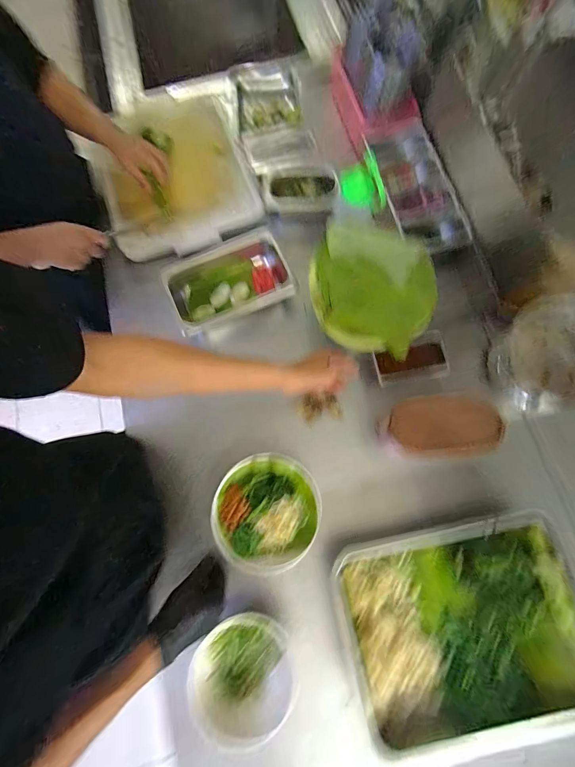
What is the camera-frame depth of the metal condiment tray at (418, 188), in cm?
66.3
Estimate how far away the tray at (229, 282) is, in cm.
68.2
